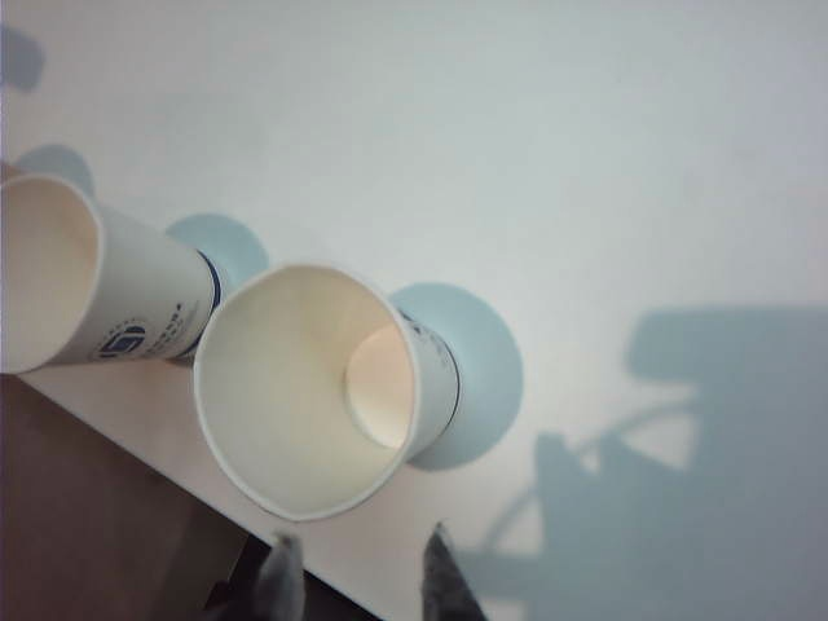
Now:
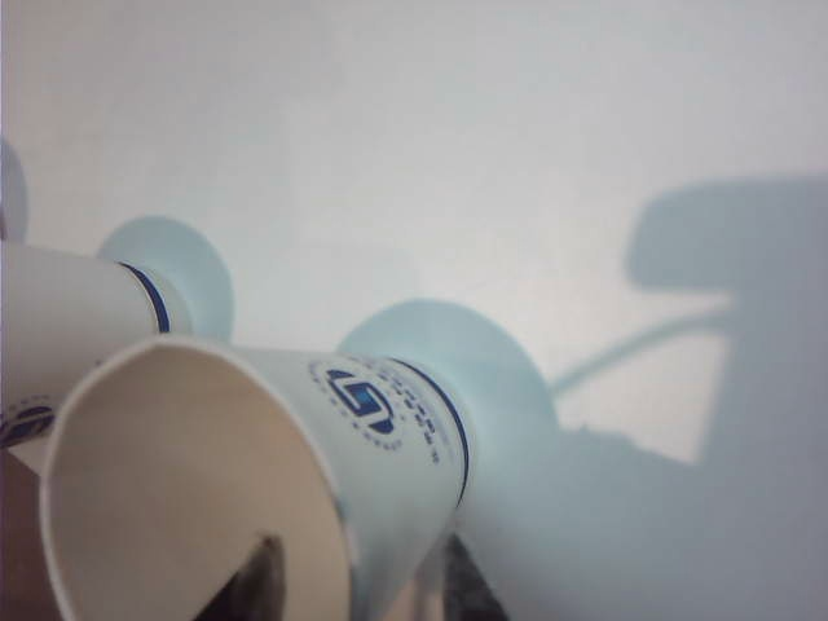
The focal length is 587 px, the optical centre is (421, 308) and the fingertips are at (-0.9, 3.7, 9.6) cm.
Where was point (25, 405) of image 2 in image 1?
[130, 323]
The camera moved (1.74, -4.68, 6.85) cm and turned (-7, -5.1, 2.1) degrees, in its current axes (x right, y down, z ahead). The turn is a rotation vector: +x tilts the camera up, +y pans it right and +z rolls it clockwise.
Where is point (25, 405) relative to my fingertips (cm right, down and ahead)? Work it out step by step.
In image 1: (130, 323)
Lens distortion: small
Without the rotation = (130, 323) rotated by (7, 5.1, -2.1) degrees = (191, 261)
Parallax in x = 191 − 25 = 166 px
Pixels from centre = 191 − 421 = -230 px
Depth = (focal length × move right − pixels from centre × move ahead) / parallax = (587 × 1.74 − (-230) × 6.85) / 166 = (1021.38 − (-1575.5)) / 166 = 2596.88 / 166 = 15.6 cm
Right of the camera = (x − centre x) × depth / focal length = (25 − 421) × 15.6 / 587 = -10.5 cm
Down from the camera = (y − centre y) × depth / focal length = (405 − 308) × 15.6 / 587 = 2.6 cm
Offset = (right, down, depth) − fingertips = (-10.5, 2.6, 15.6) − (-0.9, 3.7, 9.6) = (-9.6, -1.1, 6.0) cm
Between the fingers? no
